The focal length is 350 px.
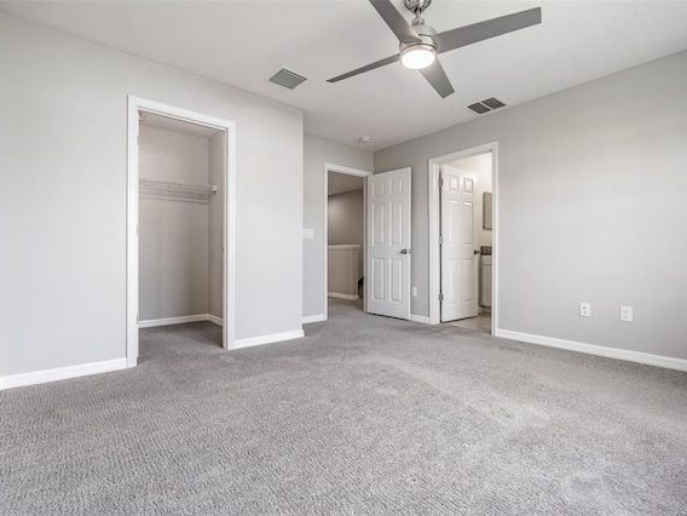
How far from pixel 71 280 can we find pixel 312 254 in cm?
268

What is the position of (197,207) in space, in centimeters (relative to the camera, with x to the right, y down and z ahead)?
(-198, -69, 491)

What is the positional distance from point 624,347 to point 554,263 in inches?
35.4

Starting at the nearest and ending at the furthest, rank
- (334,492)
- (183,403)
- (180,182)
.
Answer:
(334,492), (183,403), (180,182)

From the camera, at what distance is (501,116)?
148 inches

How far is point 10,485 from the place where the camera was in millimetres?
1357

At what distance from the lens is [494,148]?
3.84 meters

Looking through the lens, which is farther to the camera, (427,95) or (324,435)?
(427,95)

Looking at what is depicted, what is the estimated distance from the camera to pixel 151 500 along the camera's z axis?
4.12ft

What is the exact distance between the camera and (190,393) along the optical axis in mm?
2267

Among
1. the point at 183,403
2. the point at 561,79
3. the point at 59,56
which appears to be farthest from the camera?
the point at 561,79

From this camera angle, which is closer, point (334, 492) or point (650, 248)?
point (334, 492)

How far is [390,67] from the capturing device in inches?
114

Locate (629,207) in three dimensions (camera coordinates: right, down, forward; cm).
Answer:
(242, -42, 288)

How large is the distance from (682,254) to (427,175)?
270cm

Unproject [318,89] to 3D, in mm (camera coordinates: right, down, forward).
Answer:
(-226, -1593, 3342)

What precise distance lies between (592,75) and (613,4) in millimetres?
997

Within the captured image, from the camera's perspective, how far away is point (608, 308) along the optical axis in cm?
300

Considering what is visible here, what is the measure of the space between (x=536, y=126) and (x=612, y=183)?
3.05ft

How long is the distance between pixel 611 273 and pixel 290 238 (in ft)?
9.88

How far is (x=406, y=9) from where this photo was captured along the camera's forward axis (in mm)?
2168

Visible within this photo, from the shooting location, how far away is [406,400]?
6.92 ft

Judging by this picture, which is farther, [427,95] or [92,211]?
[427,95]
